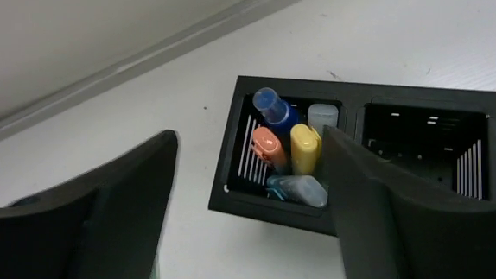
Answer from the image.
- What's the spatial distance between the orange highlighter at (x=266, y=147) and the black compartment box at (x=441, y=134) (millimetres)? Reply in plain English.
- About 143 mm.
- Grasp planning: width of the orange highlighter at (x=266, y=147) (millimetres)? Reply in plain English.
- It measures about 18 mm.
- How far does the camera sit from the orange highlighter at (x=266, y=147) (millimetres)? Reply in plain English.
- The orange highlighter at (x=266, y=147) sits about 239 mm away.
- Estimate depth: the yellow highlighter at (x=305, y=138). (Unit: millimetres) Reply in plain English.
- About 234 mm from the camera.
